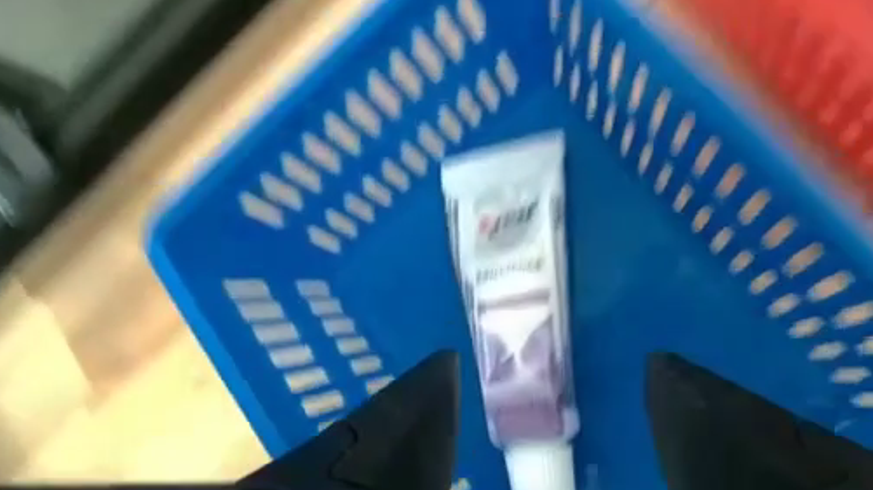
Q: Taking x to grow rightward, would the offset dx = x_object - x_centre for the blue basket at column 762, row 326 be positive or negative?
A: Positive.
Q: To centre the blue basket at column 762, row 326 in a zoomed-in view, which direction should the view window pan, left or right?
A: Right.
